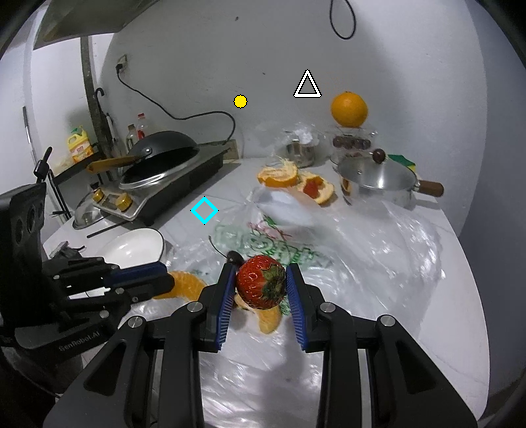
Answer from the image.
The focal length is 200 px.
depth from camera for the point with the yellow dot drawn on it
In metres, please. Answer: roughly 0.619 m
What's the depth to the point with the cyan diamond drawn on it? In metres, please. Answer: roughly 0.454 m
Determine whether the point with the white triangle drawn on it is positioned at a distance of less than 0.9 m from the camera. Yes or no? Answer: yes
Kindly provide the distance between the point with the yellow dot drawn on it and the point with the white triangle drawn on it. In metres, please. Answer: roughly 0.239 m
